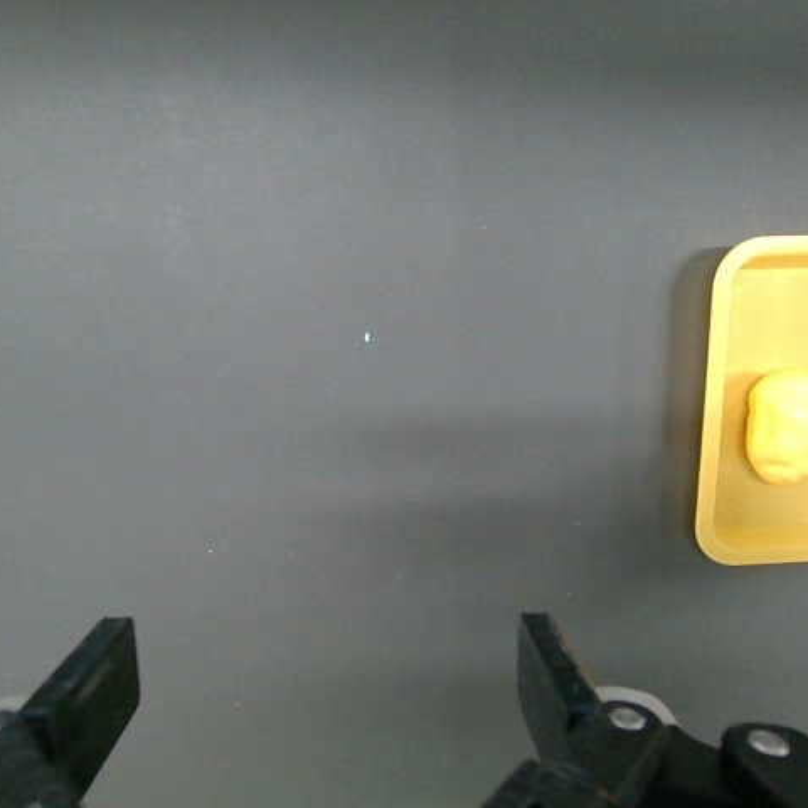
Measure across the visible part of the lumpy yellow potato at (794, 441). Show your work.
Physical size ≈ 8.8 cm
Edge pixels: (794, 371), (794, 482)
Size in the image = 482 − 371 = 111 px
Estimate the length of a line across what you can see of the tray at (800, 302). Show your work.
Physical size ≈ 26.6 cm
Edge pixels: (799, 236), (799, 559)
Size in the image = 559 − 236 = 323 px
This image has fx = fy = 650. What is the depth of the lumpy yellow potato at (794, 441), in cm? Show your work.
Distance from the camera = focal length × physical size ÷ size in the image = 650 × 8.8 ÷ 111 = 51.5 cm
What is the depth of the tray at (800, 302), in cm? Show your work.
Distance from the camera = focal length × physical size ÷ size in the image = 650 × 26.6 ÷ 323 = 53.5 cm
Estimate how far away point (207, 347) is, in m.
0.51
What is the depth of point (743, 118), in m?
0.49
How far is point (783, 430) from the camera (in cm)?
50.4
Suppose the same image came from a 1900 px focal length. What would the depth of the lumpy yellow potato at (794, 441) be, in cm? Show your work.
Distance from the camera = focal length × physical size ÷ size in the image = 1900 × 8.8 ÷ 111 = 150.6 cm
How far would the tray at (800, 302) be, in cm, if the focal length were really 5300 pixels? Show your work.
Distance from the camera = focal length × physical size ÷ size in the image = 5300 × 26.6 ÷ 323 = 436.5 cm
